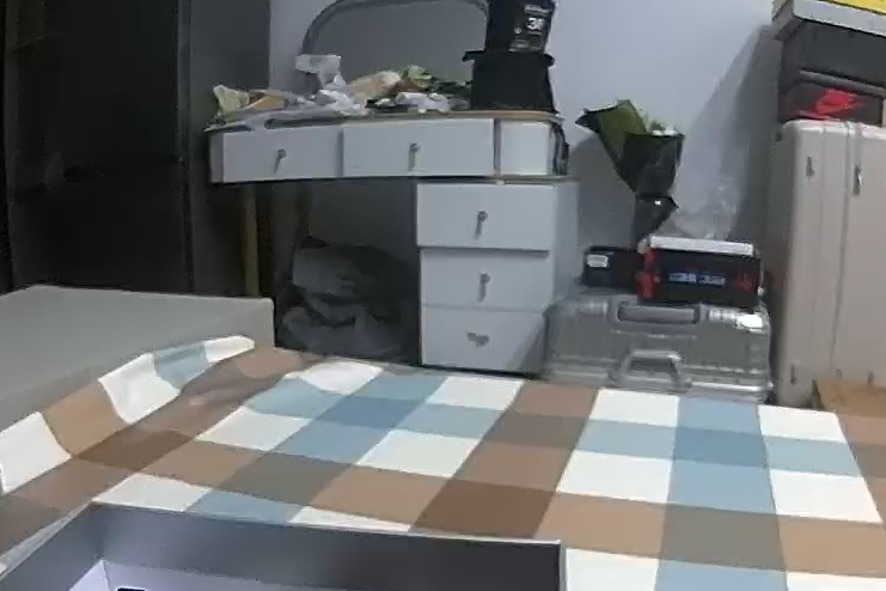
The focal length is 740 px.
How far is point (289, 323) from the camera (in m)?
2.046
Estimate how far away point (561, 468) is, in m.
0.452
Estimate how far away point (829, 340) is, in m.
1.544
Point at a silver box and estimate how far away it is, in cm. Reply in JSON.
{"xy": [600, 339], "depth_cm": 149.3}
